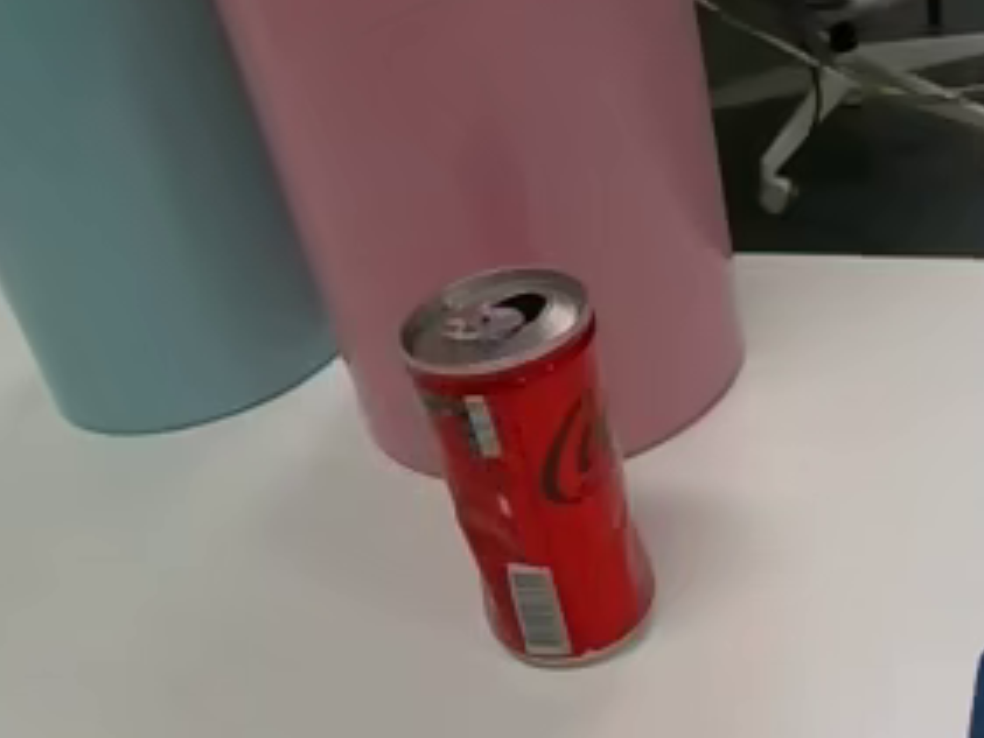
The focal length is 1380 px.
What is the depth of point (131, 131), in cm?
51.0
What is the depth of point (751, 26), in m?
2.896
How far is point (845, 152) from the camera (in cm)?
269.4
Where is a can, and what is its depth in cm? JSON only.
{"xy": [534, 466], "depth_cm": 35.6}
